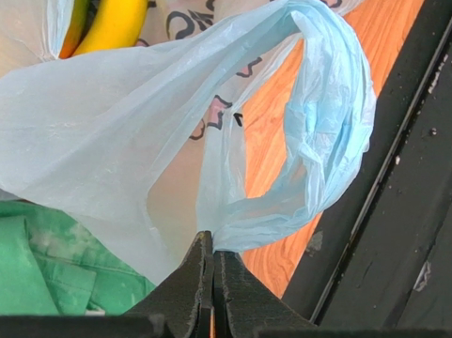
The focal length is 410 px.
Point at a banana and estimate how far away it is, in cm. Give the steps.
Location: (114, 31)
Endpoints: (98, 6), (143, 20)
Size in pixels = √((143 - 98)² + (20 - 6)²) = 47 px
Real size ≈ 3.4 cm
Depth = focal length · real size / size in pixels = 410 · 3.4 / 47 = 29.7 cm
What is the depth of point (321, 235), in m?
0.350
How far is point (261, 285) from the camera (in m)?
0.098
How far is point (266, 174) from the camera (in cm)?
33.9
